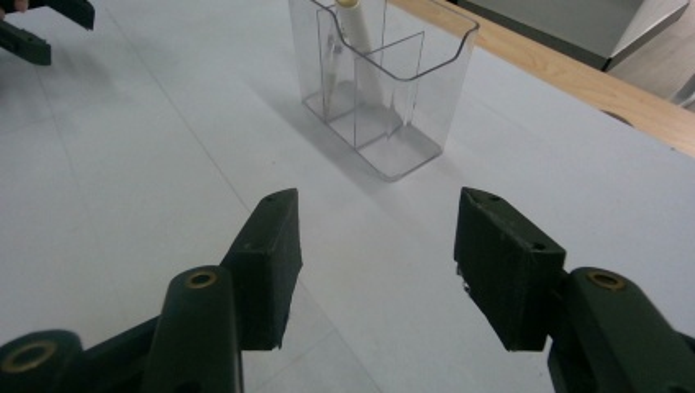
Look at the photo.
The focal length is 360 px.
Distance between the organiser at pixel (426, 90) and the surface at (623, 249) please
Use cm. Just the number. 16.3
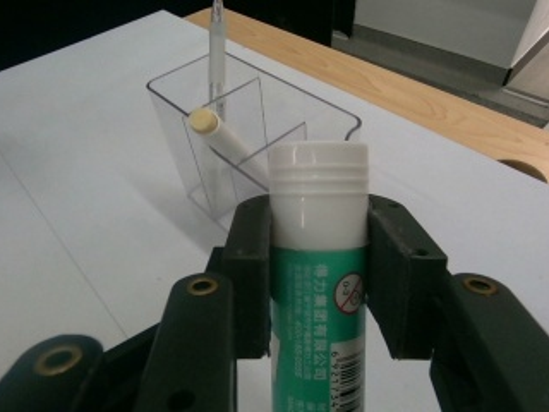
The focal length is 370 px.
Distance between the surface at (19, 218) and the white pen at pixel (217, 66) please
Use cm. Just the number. 20.6
